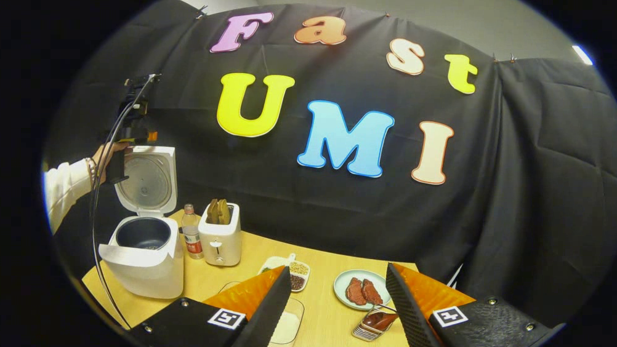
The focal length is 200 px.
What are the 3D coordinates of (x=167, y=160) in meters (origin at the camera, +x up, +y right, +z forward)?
(0.051, -0.406, 0.462)

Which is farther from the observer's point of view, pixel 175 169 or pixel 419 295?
pixel 175 169

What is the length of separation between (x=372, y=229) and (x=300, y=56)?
917 mm

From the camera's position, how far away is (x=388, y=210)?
795 millimetres

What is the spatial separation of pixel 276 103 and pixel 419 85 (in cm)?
62.1

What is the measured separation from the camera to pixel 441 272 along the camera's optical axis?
719 millimetres

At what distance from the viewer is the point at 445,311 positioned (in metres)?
0.052

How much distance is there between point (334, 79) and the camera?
28.89 inches

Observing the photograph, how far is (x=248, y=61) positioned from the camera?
73.6 centimetres

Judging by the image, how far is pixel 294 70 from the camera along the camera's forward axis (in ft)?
2.418

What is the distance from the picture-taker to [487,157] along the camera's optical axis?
0.673m

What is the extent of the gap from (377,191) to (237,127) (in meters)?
0.659

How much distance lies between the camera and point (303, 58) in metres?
0.725

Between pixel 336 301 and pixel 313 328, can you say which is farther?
pixel 336 301

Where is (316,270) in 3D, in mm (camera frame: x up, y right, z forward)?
(-381, 19, 620)

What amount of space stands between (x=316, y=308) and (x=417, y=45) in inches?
50.39

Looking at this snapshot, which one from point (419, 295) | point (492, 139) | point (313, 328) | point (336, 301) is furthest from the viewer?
point (492, 139)

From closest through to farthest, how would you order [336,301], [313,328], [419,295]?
[419,295]
[313,328]
[336,301]

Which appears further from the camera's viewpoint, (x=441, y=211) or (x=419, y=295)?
(x=441, y=211)

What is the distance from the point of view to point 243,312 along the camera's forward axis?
2.84 inches

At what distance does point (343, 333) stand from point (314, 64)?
105.8cm

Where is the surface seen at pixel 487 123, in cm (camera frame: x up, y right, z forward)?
(31.1, 87.0, 66.2)

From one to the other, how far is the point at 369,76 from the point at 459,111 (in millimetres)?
463
